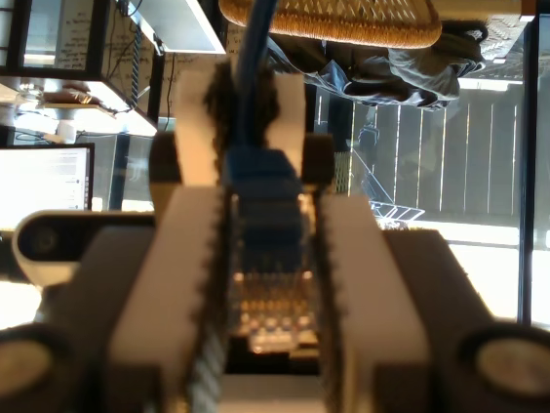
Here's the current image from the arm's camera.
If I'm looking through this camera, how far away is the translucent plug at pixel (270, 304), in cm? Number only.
9.1
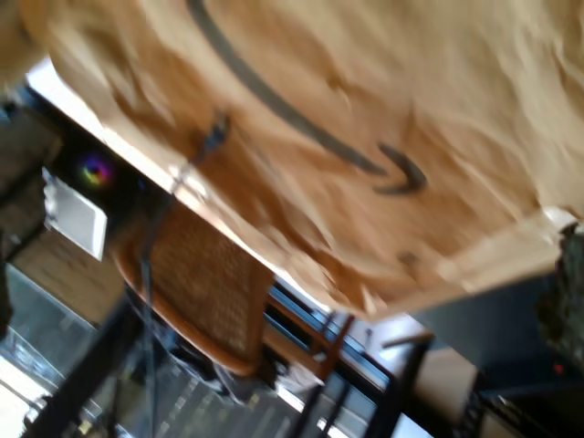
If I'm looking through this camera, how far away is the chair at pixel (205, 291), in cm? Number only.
153.3
